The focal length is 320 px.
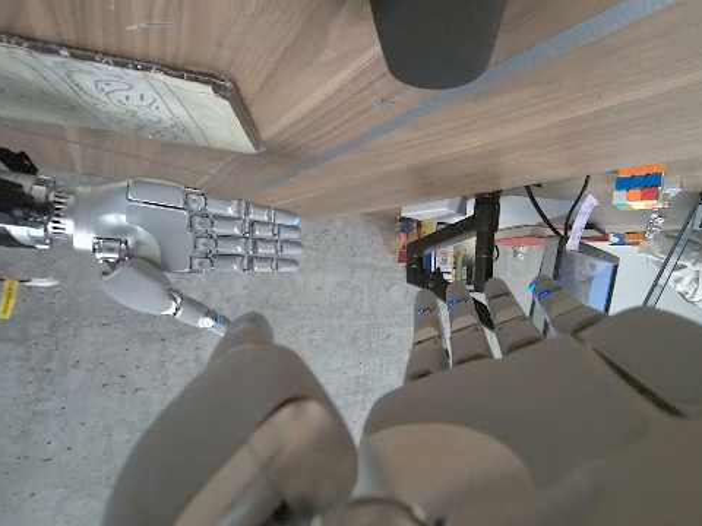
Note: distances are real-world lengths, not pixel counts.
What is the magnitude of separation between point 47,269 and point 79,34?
581 millimetres

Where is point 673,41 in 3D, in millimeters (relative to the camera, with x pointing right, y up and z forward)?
(195, 123, 176)

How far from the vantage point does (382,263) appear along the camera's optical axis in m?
1.129

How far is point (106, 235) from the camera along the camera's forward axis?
341 mm

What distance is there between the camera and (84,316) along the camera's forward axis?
715 mm

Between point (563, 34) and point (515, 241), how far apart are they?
3.366 feet

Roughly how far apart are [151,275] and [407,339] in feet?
3.239

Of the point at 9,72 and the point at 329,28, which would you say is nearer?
the point at 329,28

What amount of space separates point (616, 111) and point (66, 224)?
1.597 feet

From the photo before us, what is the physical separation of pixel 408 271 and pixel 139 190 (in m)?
0.577

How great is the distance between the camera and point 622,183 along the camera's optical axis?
0.432 meters

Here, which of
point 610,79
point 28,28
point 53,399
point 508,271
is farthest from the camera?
point 508,271

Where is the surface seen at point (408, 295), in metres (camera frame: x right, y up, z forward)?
(0.225, -0.116, 1.208)

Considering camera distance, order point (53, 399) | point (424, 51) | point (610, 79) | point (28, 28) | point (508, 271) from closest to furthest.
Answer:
point (424, 51)
point (610, 79)
point (28, 28)
point (53, 399)
point (508, 271)

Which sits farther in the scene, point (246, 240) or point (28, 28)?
point (246, 240)

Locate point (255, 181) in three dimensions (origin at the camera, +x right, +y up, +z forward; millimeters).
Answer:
(-169, 135, 633)

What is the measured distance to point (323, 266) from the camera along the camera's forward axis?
3.288 ft

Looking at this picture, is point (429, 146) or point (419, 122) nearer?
point (419, 122)

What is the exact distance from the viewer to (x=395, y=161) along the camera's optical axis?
1.423ft

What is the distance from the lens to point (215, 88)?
0.960 ft

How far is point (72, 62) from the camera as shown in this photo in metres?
0.290

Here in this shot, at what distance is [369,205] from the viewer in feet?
2.315

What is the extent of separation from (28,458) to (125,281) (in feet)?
1.935
